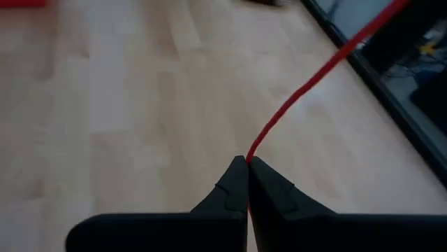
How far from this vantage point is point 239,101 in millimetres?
344

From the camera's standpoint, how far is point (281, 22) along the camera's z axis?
1.629 ft

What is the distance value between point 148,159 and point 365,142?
1.064 ft

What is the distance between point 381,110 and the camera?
16.14 inches

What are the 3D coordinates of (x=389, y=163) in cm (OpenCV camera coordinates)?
(25.2, 5.6, 34.5)

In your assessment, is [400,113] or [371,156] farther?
[400,113]

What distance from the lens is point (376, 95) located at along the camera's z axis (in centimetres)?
42.6

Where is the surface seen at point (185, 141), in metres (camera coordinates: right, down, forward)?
(-0.051, 0.019, 0.289)

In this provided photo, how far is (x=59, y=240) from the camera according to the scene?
0.676 feet

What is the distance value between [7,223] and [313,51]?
521 mm

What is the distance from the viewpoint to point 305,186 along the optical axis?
0.29 metres

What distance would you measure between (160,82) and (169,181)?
150mm

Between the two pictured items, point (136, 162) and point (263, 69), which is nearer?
point (136, 162)

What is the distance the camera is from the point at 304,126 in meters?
0.35

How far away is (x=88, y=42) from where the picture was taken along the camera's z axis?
13.45 inches

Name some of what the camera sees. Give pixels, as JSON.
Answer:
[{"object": "red cord", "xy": [249, 155]}]

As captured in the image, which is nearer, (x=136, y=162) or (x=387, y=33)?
(x=136, y=162)

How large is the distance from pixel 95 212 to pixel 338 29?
0.56 meters
